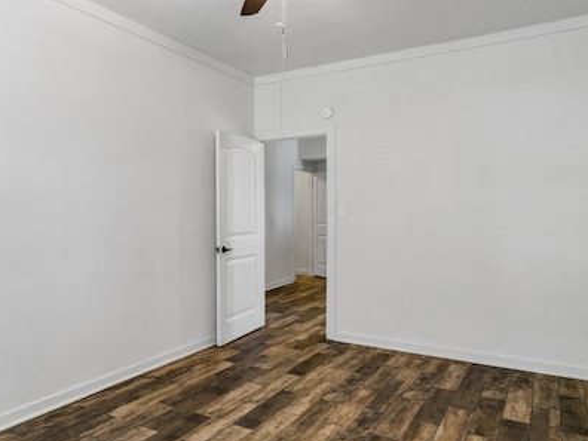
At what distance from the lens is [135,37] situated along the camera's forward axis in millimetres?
3361

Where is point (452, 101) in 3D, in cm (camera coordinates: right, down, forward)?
(135, -102, 390)

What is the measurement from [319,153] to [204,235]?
4.60 m

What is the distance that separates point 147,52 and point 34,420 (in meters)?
2.72

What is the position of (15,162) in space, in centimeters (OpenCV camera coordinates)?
(-168, -35, 259)

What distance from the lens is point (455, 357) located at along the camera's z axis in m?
3.89

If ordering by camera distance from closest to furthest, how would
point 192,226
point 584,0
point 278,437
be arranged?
point 278,437 < point 584,0 < point 192,226

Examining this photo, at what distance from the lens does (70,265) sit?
9.49 feet

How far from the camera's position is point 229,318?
428 cm

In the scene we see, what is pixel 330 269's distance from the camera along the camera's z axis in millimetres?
4417

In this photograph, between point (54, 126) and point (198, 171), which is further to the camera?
point (198, 171)

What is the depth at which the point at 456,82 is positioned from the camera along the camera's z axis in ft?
12.7

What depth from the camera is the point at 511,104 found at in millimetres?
3686

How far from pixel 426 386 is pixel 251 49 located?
10.2 ft

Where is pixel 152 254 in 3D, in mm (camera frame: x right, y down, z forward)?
(-1149, 275, 3536)

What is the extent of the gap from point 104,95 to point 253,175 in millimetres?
1833

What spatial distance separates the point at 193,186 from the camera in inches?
157

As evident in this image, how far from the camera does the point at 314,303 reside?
6.09 meters

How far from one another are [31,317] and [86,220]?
0.71 meters

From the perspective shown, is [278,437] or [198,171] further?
[198,171]

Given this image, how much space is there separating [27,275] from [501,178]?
11.6 ft

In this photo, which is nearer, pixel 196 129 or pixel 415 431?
pixel 415 431

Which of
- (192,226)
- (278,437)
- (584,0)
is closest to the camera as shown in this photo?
(278,437)
